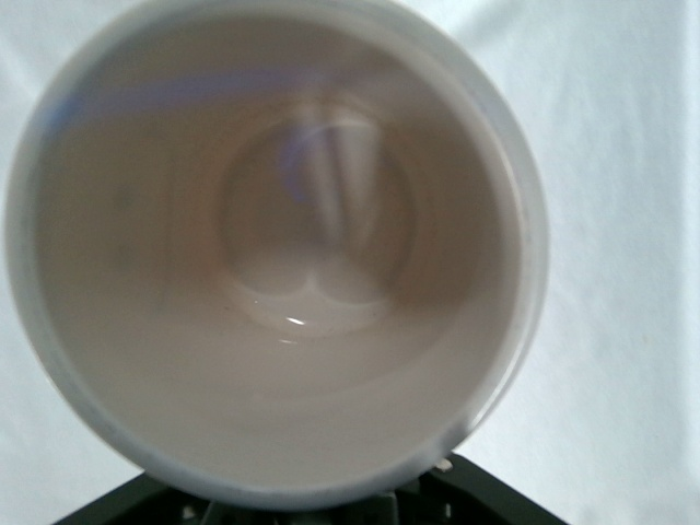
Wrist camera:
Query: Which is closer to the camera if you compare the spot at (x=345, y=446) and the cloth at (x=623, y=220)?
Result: The spot at (x=345, y=446).
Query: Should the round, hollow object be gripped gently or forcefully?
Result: Gently
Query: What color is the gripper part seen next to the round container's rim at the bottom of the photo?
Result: Black
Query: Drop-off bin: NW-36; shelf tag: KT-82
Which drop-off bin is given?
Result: NW-36
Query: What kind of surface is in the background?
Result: White cloth-like surface
